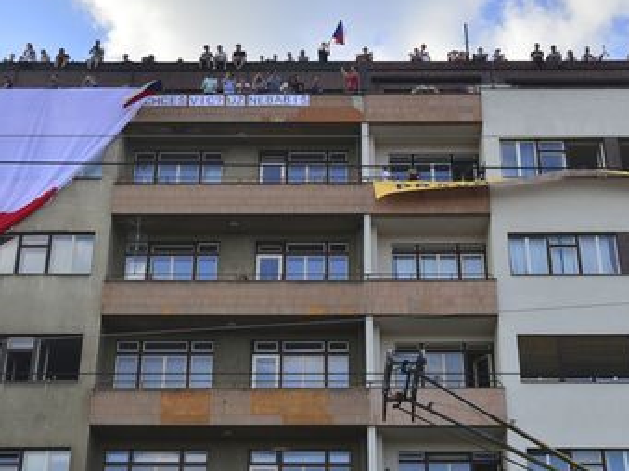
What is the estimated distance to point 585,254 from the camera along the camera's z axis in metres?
37.1

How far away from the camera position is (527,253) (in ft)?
122

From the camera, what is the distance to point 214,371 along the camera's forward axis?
122ft

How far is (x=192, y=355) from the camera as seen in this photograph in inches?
1472

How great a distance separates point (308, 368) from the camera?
1465 inches

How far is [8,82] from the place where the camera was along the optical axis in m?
40.9

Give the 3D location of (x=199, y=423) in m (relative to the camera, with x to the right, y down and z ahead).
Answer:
(-3.65, 5.97, 34.54)

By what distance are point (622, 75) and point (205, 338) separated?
19254 mm

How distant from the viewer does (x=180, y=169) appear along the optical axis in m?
40.5

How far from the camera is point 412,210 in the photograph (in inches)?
1490

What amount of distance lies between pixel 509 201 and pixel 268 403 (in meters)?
11.0

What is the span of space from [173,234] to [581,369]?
15.1 metres

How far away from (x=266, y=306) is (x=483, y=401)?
25.7 feet

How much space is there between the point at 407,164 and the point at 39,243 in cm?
1375

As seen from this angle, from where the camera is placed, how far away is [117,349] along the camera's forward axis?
37.2m

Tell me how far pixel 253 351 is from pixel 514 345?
29.2ft

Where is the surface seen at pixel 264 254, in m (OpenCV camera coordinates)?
(-1.82, 0.70, 39.29)

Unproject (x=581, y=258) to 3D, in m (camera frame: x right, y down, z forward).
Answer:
(9.17, 0.79, 36.97)
